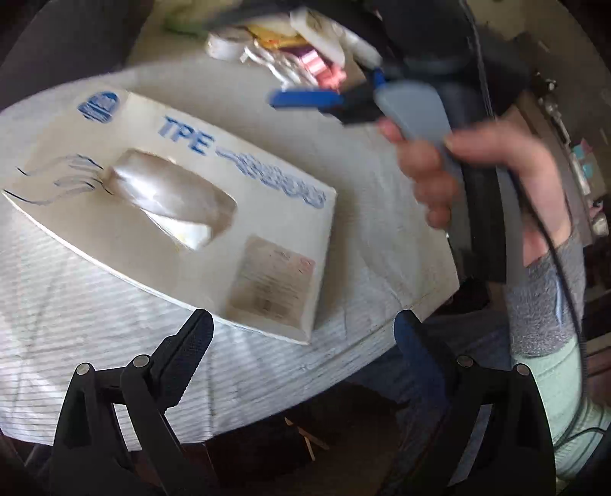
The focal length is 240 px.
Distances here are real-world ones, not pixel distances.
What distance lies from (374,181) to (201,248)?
24.6 centimetres

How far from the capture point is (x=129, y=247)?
14.0 cm

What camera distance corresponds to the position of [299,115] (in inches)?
11.12

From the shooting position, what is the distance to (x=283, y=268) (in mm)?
201

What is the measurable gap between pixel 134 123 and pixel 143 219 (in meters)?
0.113

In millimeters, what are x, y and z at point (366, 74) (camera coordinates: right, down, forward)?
(147, -406, 434)

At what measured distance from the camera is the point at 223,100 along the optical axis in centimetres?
22.8

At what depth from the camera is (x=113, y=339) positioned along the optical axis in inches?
4.63

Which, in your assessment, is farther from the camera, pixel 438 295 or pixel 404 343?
pixel 438 295

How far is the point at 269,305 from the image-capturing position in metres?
0.185

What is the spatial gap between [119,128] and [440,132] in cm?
27.8

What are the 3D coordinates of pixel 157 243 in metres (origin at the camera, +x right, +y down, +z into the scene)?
(-0.111, -0.002, 0.154)

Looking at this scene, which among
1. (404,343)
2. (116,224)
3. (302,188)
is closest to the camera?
(404,343)

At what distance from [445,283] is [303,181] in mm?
304

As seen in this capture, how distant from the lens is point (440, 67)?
9.9 cm

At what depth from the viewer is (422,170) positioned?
5.12 inches

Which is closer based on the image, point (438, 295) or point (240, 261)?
point (240, 261)

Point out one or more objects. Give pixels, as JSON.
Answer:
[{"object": "striped tablecloth", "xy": [76, 313]}, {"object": "tape roll", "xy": [227, 45]}]
